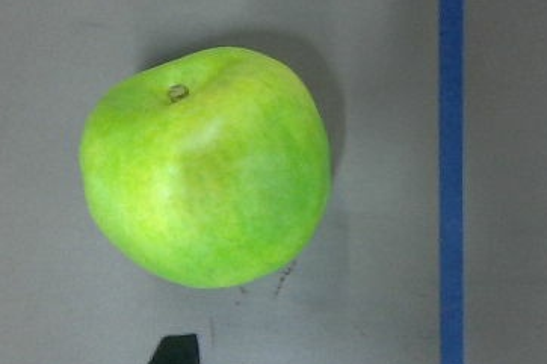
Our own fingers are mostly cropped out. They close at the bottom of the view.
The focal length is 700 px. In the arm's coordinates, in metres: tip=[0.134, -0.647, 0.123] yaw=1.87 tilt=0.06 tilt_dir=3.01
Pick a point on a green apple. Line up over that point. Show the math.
Green apple: pixel (204, 153)
Where the gripper would land: (379, 218)
Gap right in the image ≈ -0.057 m
Gap up in the image ≈ 0.038 m
Image right, in the arm's axes = (cos(yaw), sin(yaw)) = (cos(1.87), sin(1.87)) = (-0.295, 0.956)
Image up, in the arm's axes = (-sin(yaw), cos(yaw)) = (-0.956, -0.295)
Move = gap right × image right + gap up × image up = -0.057 × (-0.295, 0.956) + 0.038 × (-0.956, -0.295) = (-0.020, -0.066) m
Target = tip + move = (0.134, -0.647) + (-0.020, -0.066) = (0.114, -0.713) m
Length of the move = √((-0.020)² + (-0.066)²) = 0.069 m
Already lined up (within 0.02 m)? 0.069 ≥ 0.02, so no
